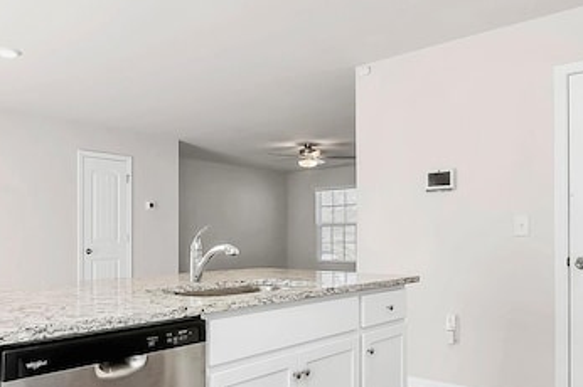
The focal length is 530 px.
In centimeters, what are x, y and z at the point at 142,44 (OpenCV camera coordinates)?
(-99, -97, 349)

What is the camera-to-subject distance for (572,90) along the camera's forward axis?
3.16 meters

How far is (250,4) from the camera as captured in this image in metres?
2.96

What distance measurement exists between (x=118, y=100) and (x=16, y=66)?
44.6 inches

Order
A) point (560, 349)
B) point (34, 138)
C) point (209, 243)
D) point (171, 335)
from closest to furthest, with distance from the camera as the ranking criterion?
1. point (171, 335)
2. point (560, 349)
3. point (34, 138)
4. point (209, 243)

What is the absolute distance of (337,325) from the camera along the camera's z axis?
2.01 metres

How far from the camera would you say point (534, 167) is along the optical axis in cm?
326

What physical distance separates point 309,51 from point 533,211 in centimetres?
173

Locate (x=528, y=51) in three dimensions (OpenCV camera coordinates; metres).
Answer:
(1.34, -0.80, 3.34)

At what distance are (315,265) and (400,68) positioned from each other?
257 inches

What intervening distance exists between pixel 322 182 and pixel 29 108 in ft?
19.3

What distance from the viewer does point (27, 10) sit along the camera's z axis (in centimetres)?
288

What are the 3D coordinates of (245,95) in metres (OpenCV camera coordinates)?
(-0.43, -0.87, 4.81)

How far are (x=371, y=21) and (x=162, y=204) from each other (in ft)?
13.1

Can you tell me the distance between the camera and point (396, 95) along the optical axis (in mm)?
3877

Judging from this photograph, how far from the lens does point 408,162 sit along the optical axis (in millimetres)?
3789

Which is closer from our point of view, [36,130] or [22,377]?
[22,377]

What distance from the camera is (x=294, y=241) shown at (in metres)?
10.3

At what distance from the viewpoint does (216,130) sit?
6.31 m

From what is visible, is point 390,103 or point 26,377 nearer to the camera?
point 26,377

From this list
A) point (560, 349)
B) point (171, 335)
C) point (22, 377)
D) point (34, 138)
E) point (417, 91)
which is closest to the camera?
point (22, 377)

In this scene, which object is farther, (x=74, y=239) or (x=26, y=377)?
(x=74, y=239)

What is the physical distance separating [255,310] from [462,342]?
2.21m
